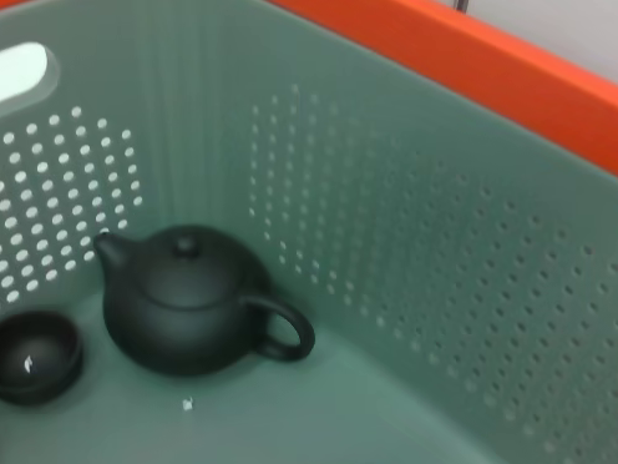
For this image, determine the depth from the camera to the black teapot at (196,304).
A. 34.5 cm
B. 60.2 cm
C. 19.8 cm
A
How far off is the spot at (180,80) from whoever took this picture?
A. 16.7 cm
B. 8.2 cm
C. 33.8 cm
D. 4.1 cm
C
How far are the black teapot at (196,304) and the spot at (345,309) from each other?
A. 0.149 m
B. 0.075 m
B
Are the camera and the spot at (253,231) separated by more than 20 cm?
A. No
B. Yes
B
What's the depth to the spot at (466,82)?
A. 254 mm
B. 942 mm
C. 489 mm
A
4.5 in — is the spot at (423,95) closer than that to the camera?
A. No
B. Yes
A
